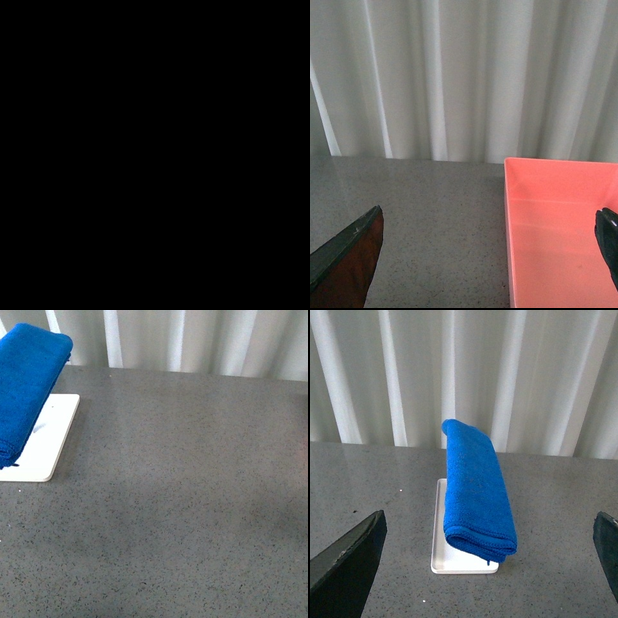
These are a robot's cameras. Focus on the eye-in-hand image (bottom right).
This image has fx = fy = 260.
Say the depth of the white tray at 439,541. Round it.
18in

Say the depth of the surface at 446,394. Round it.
27in

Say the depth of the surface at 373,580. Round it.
4in

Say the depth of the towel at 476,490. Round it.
14in

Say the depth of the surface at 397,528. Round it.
19in

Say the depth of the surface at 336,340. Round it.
24in

